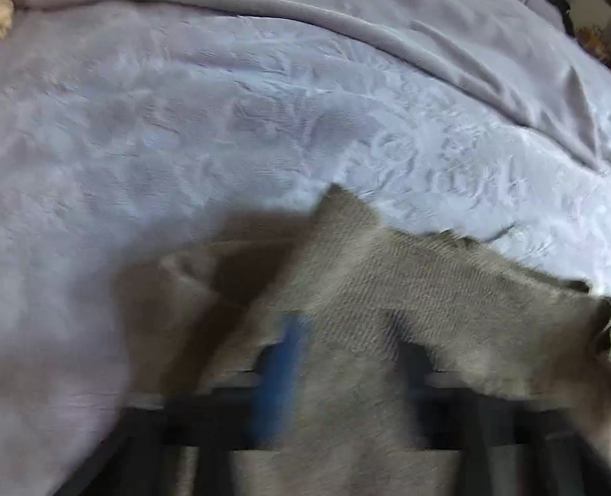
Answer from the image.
What's the range from the camera to the sweater at (445, 298)? A rough figure will do. Spell it out.
Eighteen centimetres
Along the viewing direction, how far away is point (444, 221)? A rough figure will do. Spell it out.
Twenty-one centimetres
Along the viewing direction, how far away is point (276, 13)? A rough figure will do. Spell it out.
Twenty-six centimetres
If I'm looking through this camera, how far away is point (264, 192)? A rough figure will do. Spell it out.
Twenty centimetres
I want to know how far point (419, 195) is from the camera. A rough figure will do. Spell it out.
Twenty-one centimetres
Report the depth value at point (378, 165). A rough figure will do. Spell it out.
Twenty-one centimetres
Compute the depth of point (97, 82) in camera coordinates. A rough figure will do. Spell it out.
Twenty centimetres
How far does point (541, 222) lie from the point of view of this shot? A rough figure will do. Spell it out.
Twenty-three centimetres
